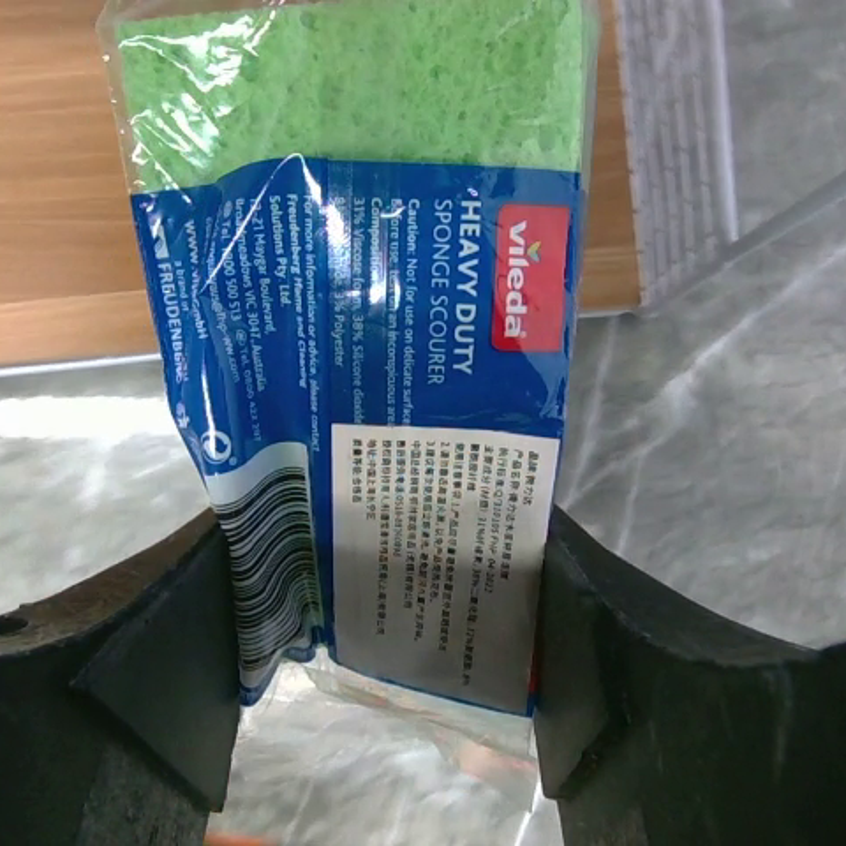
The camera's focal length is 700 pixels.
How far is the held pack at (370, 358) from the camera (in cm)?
10.4
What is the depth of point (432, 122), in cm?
9.1
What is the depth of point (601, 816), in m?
0.080
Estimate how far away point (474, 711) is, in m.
0.125
